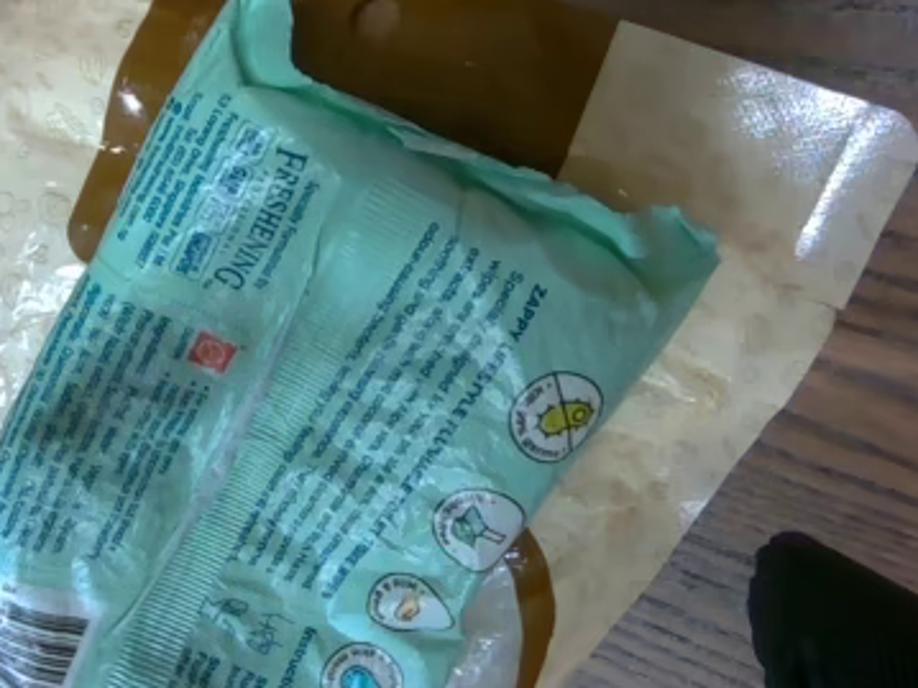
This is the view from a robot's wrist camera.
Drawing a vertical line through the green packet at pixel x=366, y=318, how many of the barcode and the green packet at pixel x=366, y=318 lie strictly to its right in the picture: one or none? none
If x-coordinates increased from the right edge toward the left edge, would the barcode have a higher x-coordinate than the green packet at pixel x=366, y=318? yes
